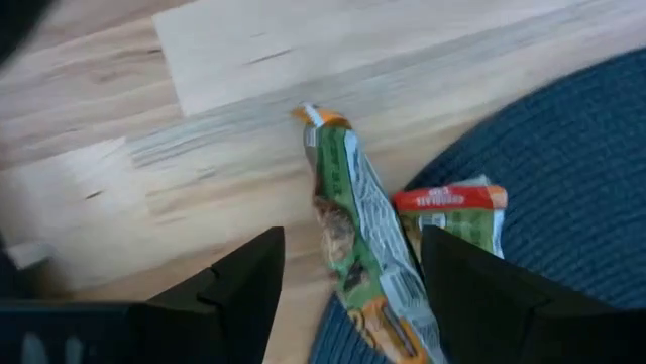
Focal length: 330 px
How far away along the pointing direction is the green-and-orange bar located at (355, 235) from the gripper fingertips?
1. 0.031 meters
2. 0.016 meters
2
